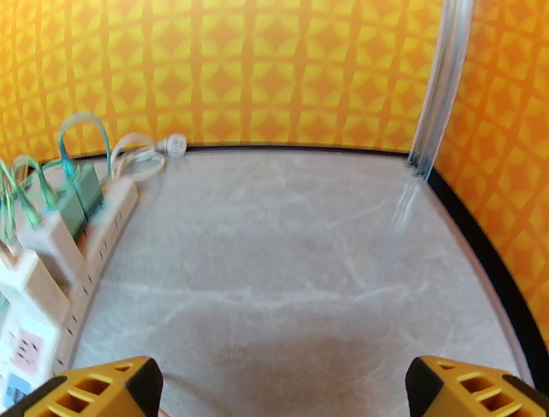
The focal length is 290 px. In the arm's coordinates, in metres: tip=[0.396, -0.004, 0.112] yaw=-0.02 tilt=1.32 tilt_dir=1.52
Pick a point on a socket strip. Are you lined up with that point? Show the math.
Socket strip: at (103, 225)
Spot straight below the gripper: (273, 416)
Offset right in the image ≈ -0.170 m
Offset up in the image ≈ 0.144 m
Image right, in the arm's axes = (cos(yaw), sin(yaw)) = (cos(-0.02), sin(-0.02)) = (1.000, -0.020)
Image up, in the arm's axes = (-sin(yaw), cos(yaw)) = (0.020, 1.000)
Move = offset right × image right + offset up × image up = -0.170 × (1.000, -0.020) + 0.144 × (0.020, 1.000) = (-0.167, 0.147) m
New position = tip + move = (0.396, -0.004) + (-0.167, 0.147) = (0.229, 0.143) m
Length of the move = √((-0.167)² + 0.147²) = 0.222 m
Lined up (within 0.02 m)? 0.222 ≥ 0.02, so no
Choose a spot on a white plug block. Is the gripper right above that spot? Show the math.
White plug block: at (42, 243)
Spot straight below the gripper: (273, 416)
Offset right in the image ≈ -0.177 m
Offset up in the image ≈ 0.071 m
Image right, in the arm's axes = (cos(yaw), sin(yaw)) = (cos(-0.02), sin(-0.02)) = (1.000, -0.020)
Image up, in the arm's axes = (-sin(yaw), cos(yaw)) = (0.020, 1.000)
Move = offset right × image right + offset up × image up = -0.177 × (1.000, -0.020) + 0.071 × (0.020, 1.000) = (-0.176, 0.075) m
New position = tip + move = (0.396, -0.004) + (-0.176, 0.075) = (0.220, 0.071) m
Length of the move = √((-0.176)² + 0.075²) = 0.191 m
Lined up (within 0.02 m)? 0.191 ≥ 0.02, so no
